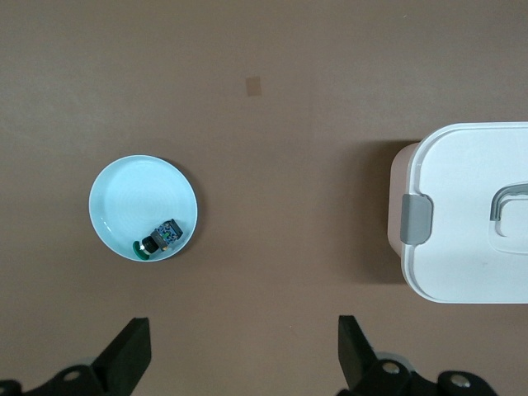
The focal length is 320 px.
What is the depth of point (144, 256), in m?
0.546
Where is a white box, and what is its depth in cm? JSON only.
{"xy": [470, 207], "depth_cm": 40.3}
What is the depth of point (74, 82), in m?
0.528
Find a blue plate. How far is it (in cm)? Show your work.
Pixel: (124, 199)
Edges: (88, 208), (197, 208)
Size in the image = 197 - 88 = 109 px
True size ~ 18.7 cm
Depth = focal length * true size / size in the image = 320 * 18.7 / 109 = 54.9 cm
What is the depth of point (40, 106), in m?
0.535
